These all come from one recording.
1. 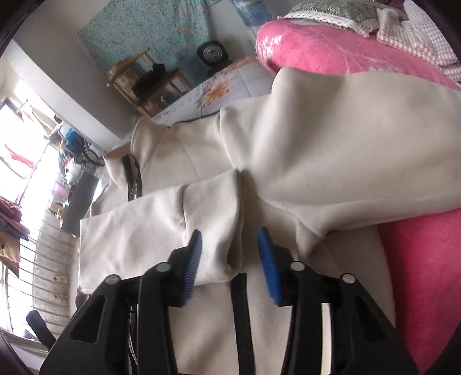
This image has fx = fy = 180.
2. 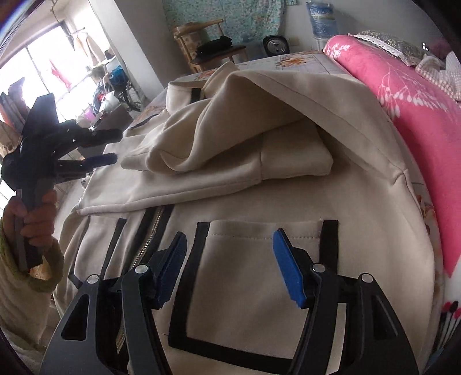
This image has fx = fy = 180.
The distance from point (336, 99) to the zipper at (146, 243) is 221 mm.
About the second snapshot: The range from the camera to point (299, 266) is 76 mm.
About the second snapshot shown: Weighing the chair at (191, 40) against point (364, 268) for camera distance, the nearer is point (364, 268).
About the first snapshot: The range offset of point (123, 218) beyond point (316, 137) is 113 mm.
